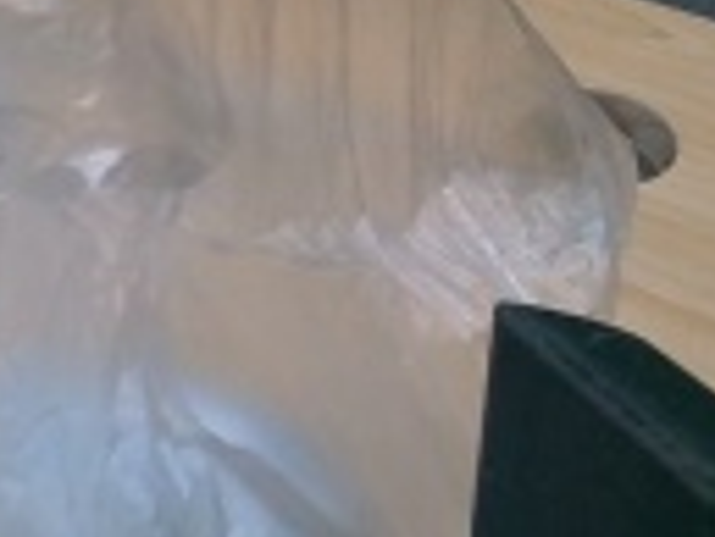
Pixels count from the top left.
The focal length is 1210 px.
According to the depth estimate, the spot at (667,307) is 0.366 meters from the camera.
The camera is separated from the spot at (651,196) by 0.398 meters.
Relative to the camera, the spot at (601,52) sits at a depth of 0.451 meters.
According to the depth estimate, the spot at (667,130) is 0.423 meters from the camera.
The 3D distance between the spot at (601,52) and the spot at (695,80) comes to 0.032 meters.
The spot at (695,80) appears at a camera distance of 0.445 meters.
